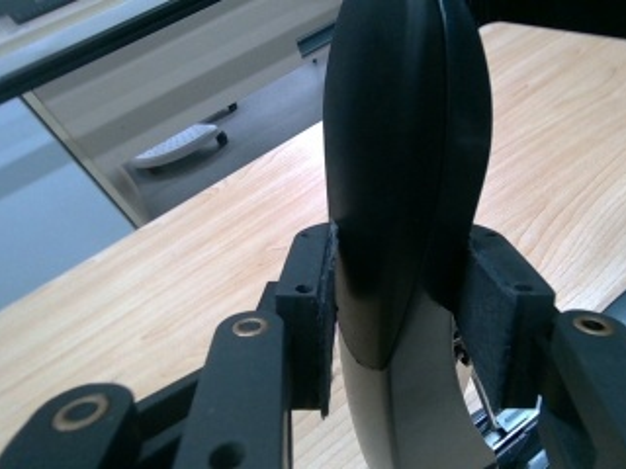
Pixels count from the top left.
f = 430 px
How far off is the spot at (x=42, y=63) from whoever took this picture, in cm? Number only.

93.3

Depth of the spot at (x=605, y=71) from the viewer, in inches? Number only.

17.8

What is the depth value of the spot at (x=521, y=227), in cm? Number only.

34.0

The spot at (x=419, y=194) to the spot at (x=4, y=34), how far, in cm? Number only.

149.2

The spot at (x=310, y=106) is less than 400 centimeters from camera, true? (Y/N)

Y.

